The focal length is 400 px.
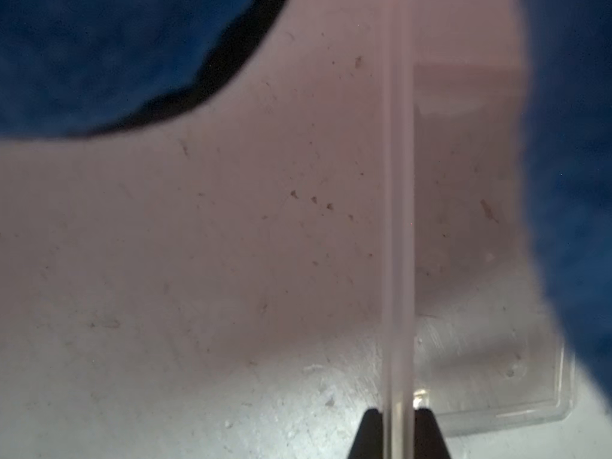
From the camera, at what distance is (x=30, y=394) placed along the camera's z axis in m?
0.134

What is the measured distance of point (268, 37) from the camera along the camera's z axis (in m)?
0.122

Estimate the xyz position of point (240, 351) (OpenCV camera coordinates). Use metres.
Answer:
(-0.018, 0.035, 0.133)

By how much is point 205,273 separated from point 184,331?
17mm

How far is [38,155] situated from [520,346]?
0.157 metres

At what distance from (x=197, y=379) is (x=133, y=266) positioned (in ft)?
0.120

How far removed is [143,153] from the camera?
0.126m

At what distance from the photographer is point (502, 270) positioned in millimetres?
129

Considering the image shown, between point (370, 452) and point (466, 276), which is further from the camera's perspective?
point (466, 276)

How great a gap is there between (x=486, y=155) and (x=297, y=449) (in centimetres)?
10.9

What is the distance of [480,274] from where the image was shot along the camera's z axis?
0.129 metres

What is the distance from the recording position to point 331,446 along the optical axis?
136 millimetres

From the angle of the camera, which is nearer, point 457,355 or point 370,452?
point 370,452

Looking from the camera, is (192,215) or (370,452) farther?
(192,215)

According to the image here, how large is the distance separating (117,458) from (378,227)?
10.0 centimetres

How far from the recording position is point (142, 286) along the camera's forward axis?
131 mm

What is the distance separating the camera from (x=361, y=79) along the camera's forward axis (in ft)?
0.403

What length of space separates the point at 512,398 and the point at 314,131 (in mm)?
111

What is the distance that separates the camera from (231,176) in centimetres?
12.7

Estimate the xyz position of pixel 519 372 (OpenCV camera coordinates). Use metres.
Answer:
(0.076, 0.048, 0.133)

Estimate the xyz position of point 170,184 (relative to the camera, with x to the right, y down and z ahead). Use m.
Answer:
(-0.037, -0.013, 0.127)
